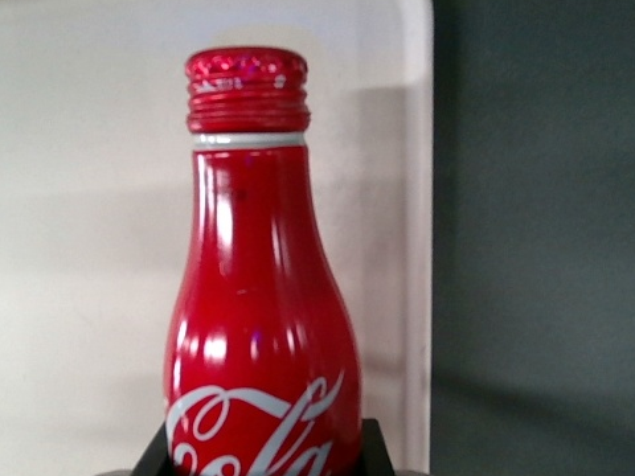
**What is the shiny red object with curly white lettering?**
A Coca-Cola bottle.

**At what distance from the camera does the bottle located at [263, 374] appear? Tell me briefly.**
Around 110 mm.

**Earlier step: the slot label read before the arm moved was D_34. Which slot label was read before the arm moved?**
The slot label read was D_34.

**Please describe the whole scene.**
A red Coca-Cola bottle with a red cap is seen close up, in front of a pale, off-white surface with a raised edge. To the right of that edge is a plain dark grey surface. Dark parts, probably of the gripper, show at the bottom of the picture on either side of the bottle.

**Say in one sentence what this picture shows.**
The picture shows a close view of a red cola bottle against a pale surface, with a dark grey area to the right.

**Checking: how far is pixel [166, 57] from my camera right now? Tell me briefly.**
Close to 189 mm.

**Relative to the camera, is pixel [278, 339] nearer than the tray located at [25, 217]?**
yep

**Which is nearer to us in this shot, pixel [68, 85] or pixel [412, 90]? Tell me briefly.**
It's pixel [412, 90].

